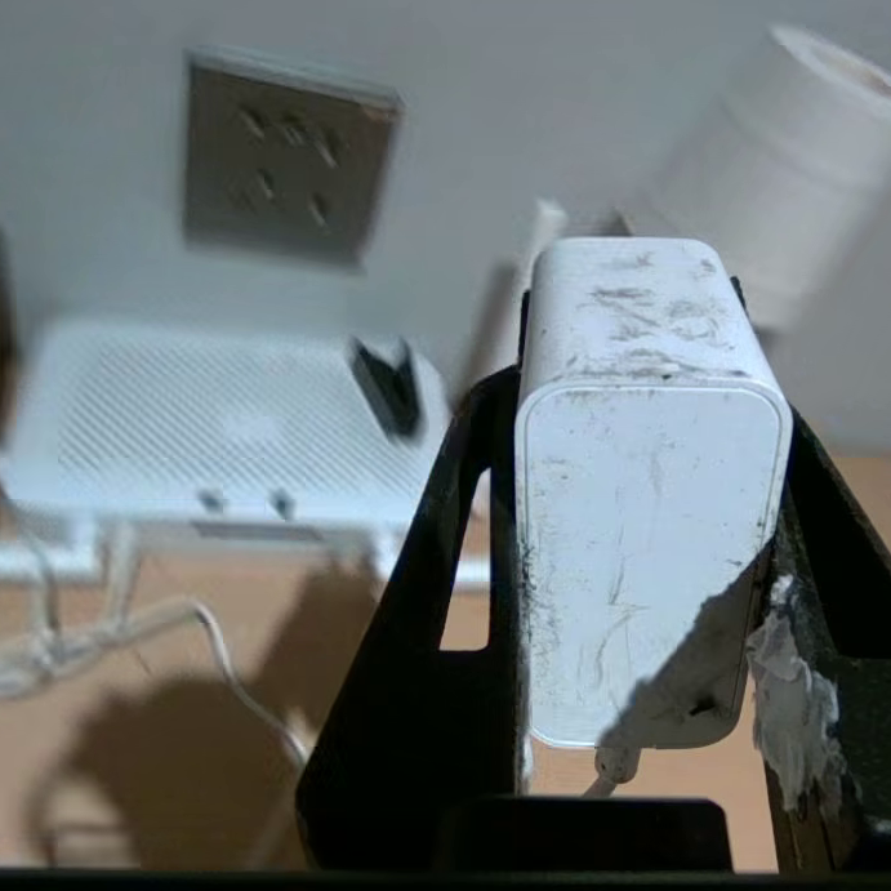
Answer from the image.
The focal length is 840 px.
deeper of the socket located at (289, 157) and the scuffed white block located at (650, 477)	socket
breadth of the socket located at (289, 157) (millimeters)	86
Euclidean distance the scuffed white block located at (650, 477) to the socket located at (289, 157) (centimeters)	33
